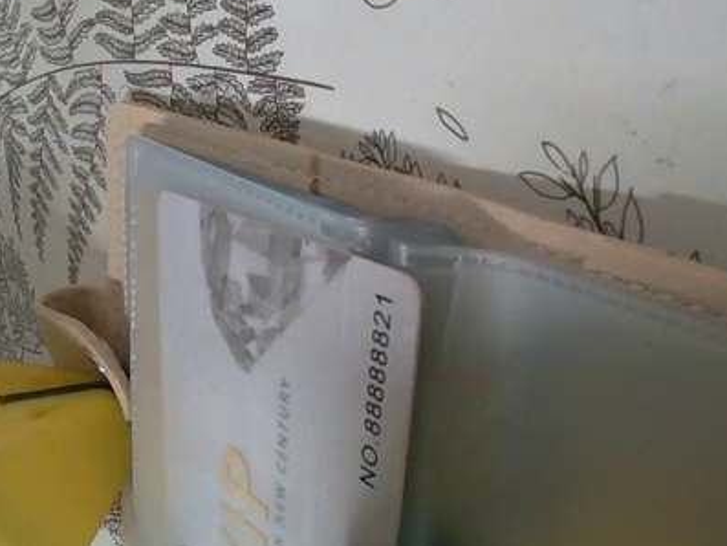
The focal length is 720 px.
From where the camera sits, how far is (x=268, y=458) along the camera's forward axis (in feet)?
0.334

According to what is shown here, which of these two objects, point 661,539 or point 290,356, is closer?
point 661,539

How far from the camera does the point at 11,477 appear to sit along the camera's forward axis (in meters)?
0.121

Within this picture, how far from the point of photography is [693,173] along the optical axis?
69 mm

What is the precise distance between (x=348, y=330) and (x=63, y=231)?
107mm

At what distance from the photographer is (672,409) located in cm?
6.5

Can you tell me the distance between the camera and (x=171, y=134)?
12.8cm

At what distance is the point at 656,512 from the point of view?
0.067 m

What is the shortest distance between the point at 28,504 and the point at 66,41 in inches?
3.67

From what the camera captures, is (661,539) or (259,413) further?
(259,413)

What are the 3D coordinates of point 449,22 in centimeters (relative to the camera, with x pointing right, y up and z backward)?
(1.0, 2.9, -8.6)

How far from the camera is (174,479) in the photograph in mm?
122

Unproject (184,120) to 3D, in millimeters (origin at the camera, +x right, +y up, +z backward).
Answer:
(-31, 26, -126)

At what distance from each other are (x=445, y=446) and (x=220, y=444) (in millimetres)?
42

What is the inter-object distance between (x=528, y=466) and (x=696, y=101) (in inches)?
1.60

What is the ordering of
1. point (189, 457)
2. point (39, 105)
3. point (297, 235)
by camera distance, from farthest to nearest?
1. point (39, 105)
2. point (189, 457)
3. point (297, 235)

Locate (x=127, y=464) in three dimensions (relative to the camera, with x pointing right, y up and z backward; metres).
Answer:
(-0.048, -0.039, -0.143)

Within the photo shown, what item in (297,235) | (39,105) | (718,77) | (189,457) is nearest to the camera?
(718,77)

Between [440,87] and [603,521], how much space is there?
5.3 cm

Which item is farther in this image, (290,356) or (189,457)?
(189,457)

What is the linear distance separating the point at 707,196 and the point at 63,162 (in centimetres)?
13.8

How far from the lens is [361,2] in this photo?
0.095m

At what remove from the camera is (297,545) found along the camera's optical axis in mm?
100
